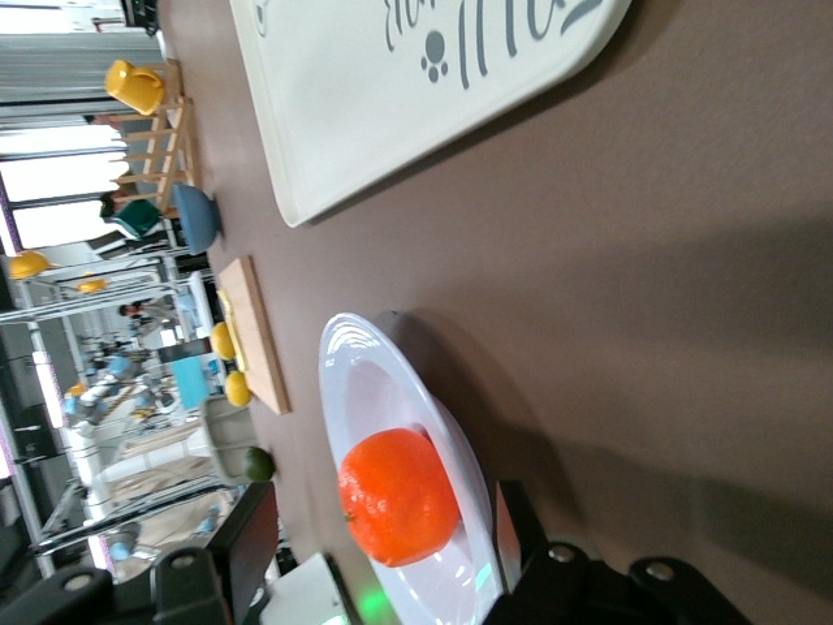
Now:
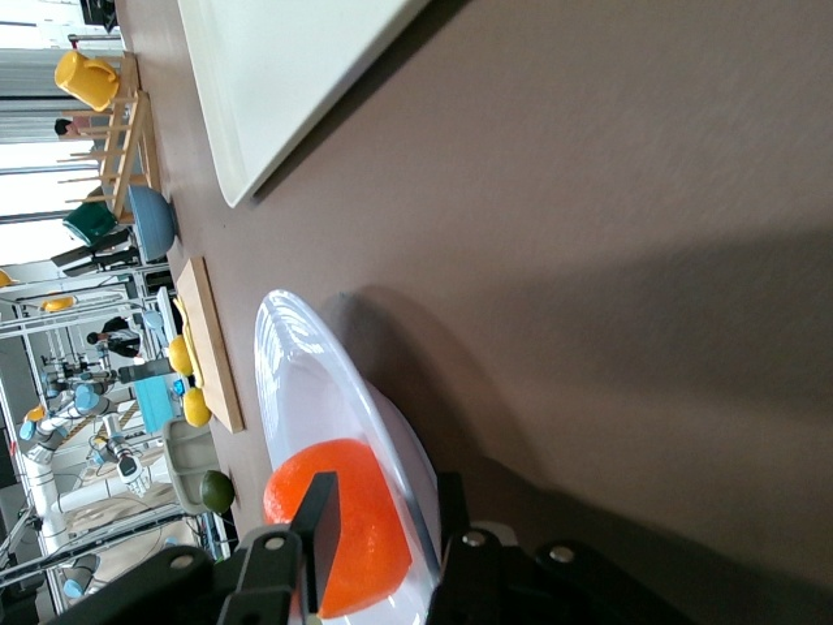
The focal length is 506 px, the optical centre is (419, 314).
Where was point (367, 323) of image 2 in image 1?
[417, 338]
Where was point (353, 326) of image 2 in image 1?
[404, 338]
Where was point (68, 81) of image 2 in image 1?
[118, 90]
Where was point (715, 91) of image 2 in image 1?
[659, 237]
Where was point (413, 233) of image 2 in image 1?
[458, 278]
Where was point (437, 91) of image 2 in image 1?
[479, 183]
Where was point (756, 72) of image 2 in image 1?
[681, 232]
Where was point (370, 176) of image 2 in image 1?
[422, 228]
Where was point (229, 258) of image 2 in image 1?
[280, 262]
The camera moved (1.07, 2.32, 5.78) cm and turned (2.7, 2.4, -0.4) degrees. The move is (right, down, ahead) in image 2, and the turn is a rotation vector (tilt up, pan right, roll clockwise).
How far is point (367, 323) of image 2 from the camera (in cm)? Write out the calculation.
In image 1: (417, 338)
Lens distortion: small
Corrected for the turn = (417, 338) rotated by (-2.7, -2.4, 0.4) degrees = (395, 362)
Disparity in y = 362 - 323 = 39 px
Pixels from centre = 362 - 314 = 48 px
Depth = (focal length · move down - pixels from centre · move ahead) / disparity = (506 · 2.32 - 48 · 5.78) / 39 = (1173.92 - 277.44) / 39 = 896.48 / 39 = 23.0 cm
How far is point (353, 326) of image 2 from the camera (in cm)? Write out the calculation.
In image 1: (404, 338)
Lens distortion: small
Corrected for the turn = (404, 338) rotated by (-2.7, -2.4, 0.4) degrees = (382, 362)
Disparity in y = 362 - 326 = 36 px
Pixels from centre = 362 - 314 = 48 px
Depth = (focal length · move down - pixels from centre · move ahead) / disparity = (506 · 2.32 - 48 · 5.78) / 36 = (1173.92 - 277.44) / 36 = 896.48 / 36 = 24.9 cm
